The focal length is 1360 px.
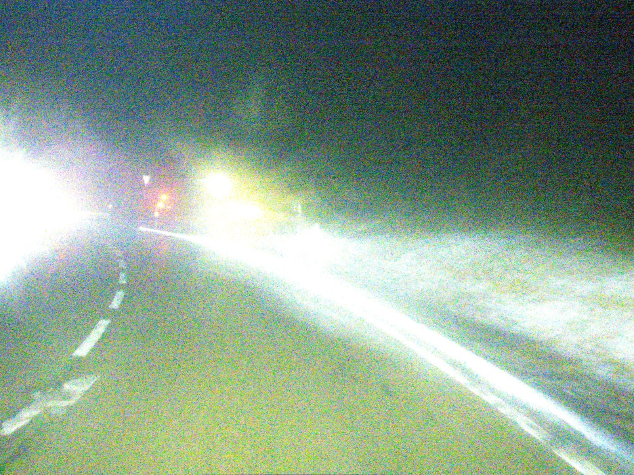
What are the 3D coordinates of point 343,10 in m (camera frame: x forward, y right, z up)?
(50.53, 0.99, 8.39)

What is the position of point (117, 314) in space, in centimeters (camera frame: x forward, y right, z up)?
(1846, -271, -104)

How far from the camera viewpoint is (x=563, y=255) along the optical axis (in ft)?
75.7

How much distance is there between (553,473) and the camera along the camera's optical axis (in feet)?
26.3

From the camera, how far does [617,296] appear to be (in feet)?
57.5

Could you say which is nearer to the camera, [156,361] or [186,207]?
[156,361]

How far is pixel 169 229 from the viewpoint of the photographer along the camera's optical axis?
188 ft

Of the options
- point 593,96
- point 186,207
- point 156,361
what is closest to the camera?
point 156,361

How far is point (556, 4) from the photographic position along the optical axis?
29.7m

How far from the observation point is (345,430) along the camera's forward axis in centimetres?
954

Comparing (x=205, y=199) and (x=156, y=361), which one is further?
(x=205, y=199)

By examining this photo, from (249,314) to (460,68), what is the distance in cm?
1537

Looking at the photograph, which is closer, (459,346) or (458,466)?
(458,466)

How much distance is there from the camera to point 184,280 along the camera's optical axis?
5156 centimetres

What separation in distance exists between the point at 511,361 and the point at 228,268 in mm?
38913

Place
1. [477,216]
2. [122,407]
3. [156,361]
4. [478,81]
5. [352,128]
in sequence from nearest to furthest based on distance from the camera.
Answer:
[122,407] → [156,361] → [477,216] → [478,81] → [352,128]

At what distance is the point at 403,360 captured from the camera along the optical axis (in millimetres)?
13806

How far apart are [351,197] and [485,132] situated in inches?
631

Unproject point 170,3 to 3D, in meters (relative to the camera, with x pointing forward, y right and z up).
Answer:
(61.69, -6.68, 10.61)

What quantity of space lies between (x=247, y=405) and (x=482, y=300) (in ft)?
37.1

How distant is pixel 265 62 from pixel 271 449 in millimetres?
43367

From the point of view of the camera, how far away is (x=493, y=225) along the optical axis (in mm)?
34360

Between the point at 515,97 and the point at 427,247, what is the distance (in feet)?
19.3
